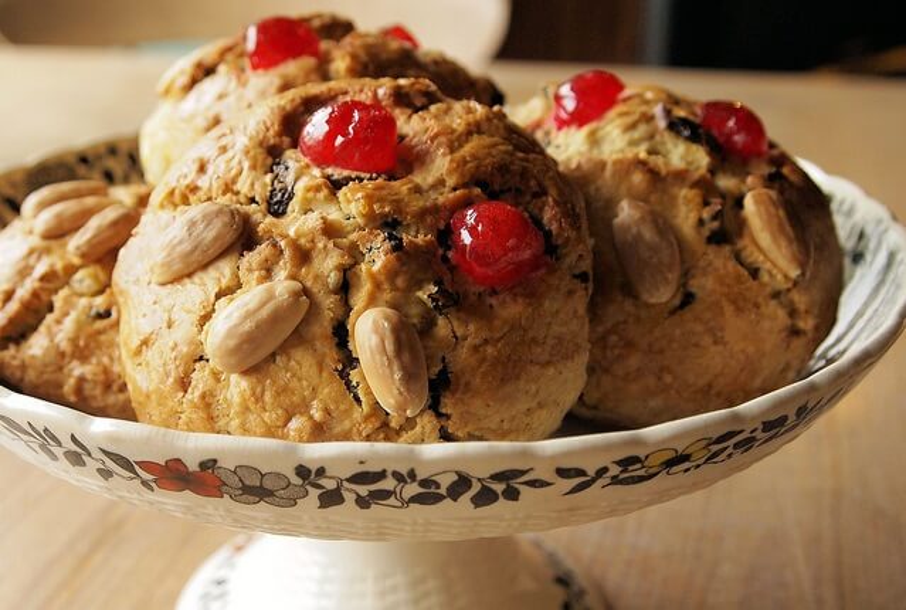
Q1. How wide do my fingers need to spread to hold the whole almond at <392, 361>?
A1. About 1.2 centimeters

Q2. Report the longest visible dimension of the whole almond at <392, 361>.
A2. About 2.2 centimeters

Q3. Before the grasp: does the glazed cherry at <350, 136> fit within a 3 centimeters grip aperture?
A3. Yes

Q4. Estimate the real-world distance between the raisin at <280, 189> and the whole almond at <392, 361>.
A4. About 5.1 centimeters

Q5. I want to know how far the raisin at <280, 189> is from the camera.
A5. About 35.9 centimeters

